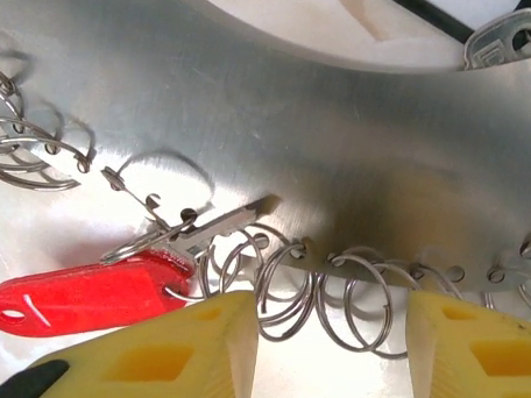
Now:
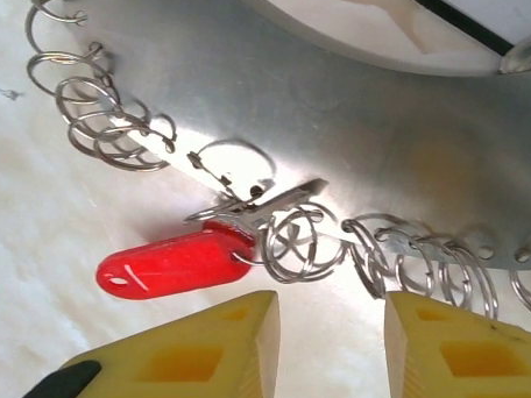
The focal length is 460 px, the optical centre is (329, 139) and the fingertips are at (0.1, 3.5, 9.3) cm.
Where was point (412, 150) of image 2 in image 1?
[370, 159]
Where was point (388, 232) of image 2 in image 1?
[344, 255]
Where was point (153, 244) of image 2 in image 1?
[64, 271]
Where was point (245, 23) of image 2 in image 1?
[171, 17]
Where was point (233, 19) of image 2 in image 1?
[157, 12]
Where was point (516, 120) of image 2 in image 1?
[483, 119]
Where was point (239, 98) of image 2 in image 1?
[166, 104]
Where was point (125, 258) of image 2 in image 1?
[24, 286]
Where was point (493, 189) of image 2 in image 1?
[460, 199]
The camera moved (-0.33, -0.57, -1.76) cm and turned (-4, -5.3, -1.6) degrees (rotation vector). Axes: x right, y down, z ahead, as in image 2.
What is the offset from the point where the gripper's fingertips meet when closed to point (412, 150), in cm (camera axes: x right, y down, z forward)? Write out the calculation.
Same point in image 1: (370, 159)
Lens distortion: small
With the camera's turn undone = (370, 159) rotated by (4, 5.3, 1.6) degrees = (413, 129)
Parallax in y = 129 - 150 = -21 px
Pixels from centre = 129 - 139 = -10 px
Depth = (focal length · move down - pixels from centre · move ahead) / parallax = (460 · (-0.57) - (-10) · (-1.76)) / (-21) = (-262.2 - 17.6) / (-21) = -279.8 / (-21) = 13.3 cm
Right of the camera = (x - centre x) · depth / focal length = (412 - 329) · 13.3 / 460 = 2.4 cm
Down from the camera = (y - centre y) · depth / focal length = (150 - 139) · 13.3 / 460 = 0.3 cm
From the fingertips = (right, down, depth) - fingertips = (2.4, 0.3, 13.3) - (0.1, 3.5, 9.3) = (2.3, -3.2, 4.0) cm
Between the fingers? no
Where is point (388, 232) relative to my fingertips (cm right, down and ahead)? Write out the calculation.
Same point in image 1: (344, 255)
Lens distortion: small
With the camera's turn undone = (344, 255) rotated by (4, 5.3, 1.6) degrees = (384, 223)
Parallax in y = 223 - 232 = -9 px, too small to triangulate
Estimated depth ≈ 13.5 cm
Right of the camera = (x - centre x) · depth / focal length = (388 - 329) · 13.5 / 460 = 1.7 cm
Down from the camera = (y - centre y) · depth / focal length = (232 - 139) · 13.5 / 460 = 2.7 cm
From the fingertips = (right, down, depth) - fingertips = (1.7, 2.7, 13.5) - (0.1, 3.5, 9.3) = (1.6, -0.8, 4.2) cm
Between the fingers? no
